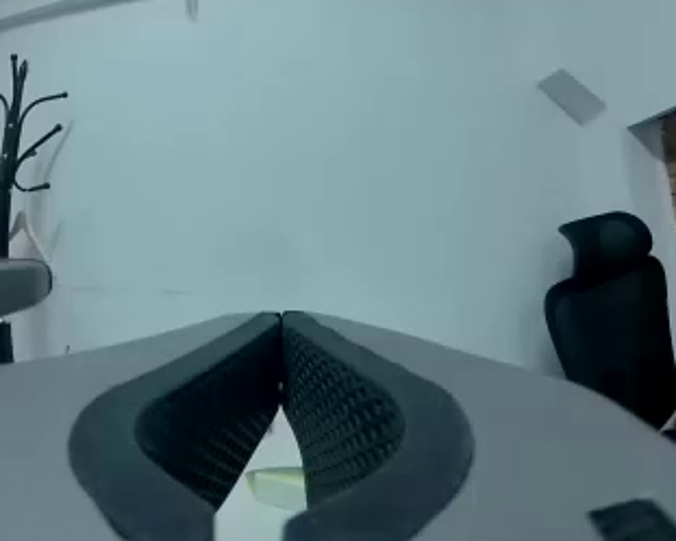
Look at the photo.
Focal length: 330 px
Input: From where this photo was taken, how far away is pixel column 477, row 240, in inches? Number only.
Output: 40.7
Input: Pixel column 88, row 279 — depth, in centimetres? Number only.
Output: 94.4
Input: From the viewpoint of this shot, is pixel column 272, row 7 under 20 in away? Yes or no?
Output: no
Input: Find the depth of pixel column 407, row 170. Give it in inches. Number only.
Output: 39.1
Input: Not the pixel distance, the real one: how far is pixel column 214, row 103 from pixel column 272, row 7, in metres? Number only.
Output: 0.435
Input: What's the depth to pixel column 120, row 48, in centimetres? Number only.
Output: 86.1
